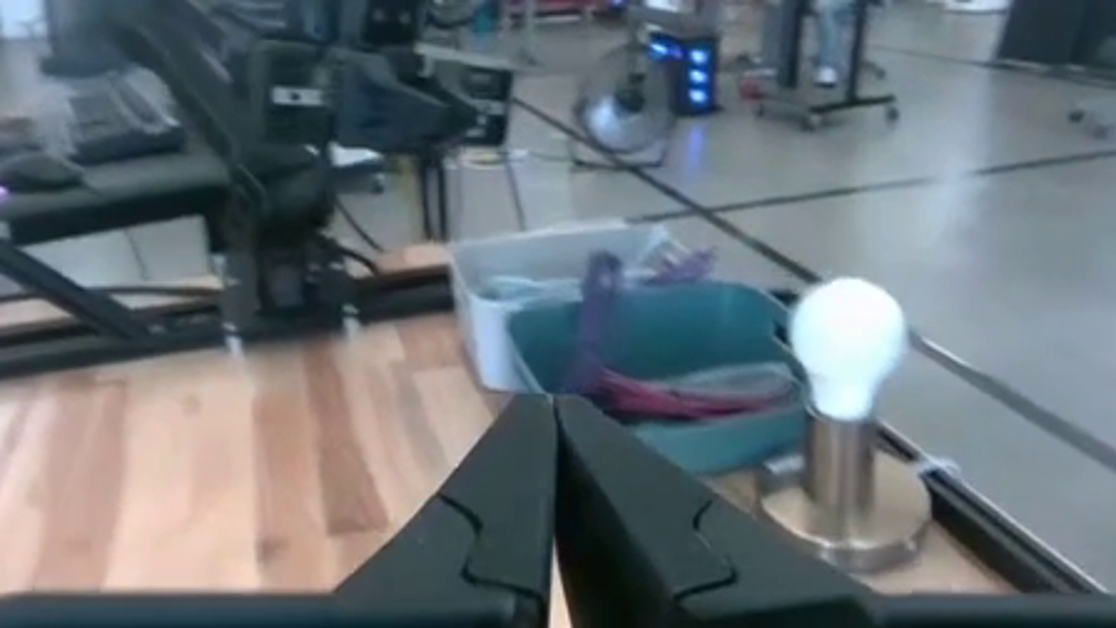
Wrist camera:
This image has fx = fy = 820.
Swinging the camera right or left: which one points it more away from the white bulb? left
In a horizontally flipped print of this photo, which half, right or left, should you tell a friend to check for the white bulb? left
